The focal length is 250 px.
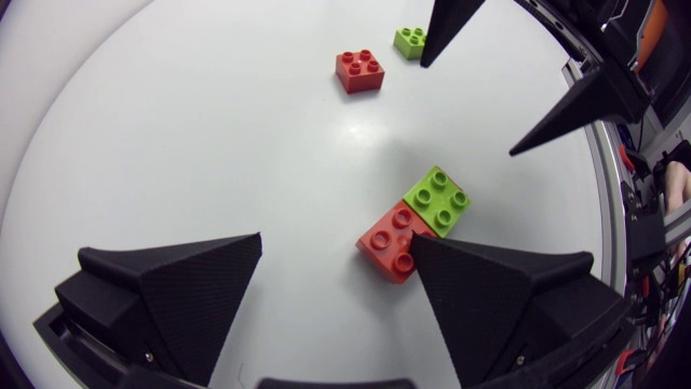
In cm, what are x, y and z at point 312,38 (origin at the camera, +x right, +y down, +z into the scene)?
(-2.2, -14.3, 22.8)

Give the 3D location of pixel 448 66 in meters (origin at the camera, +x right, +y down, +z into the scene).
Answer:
(0.122, -0.116, 0.222)

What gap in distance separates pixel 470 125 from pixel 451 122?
1.9 centimetres

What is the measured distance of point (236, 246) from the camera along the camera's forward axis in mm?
86

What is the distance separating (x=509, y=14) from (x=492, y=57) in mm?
308

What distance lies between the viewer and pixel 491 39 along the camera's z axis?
0.271m

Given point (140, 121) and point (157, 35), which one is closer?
point (140, 121)

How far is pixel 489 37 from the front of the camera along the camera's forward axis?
274 millimetres

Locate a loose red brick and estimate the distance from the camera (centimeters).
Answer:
[358, 69], 17.6 centimeters

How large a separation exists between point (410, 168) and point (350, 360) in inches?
5.13

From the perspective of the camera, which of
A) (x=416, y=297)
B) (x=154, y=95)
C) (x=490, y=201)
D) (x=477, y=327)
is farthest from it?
(x=154, y=95)

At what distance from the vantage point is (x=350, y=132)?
0.576 feet

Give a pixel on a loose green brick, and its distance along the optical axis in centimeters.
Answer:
(409, 42), 20.5 centimeters

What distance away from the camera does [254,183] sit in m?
0.155

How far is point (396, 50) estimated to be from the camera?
0.742ft

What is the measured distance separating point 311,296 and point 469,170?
142 mm

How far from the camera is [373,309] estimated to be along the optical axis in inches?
4.88

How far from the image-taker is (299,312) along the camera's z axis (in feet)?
0.399

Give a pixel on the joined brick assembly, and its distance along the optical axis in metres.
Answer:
(416, 220), 0.120 metres
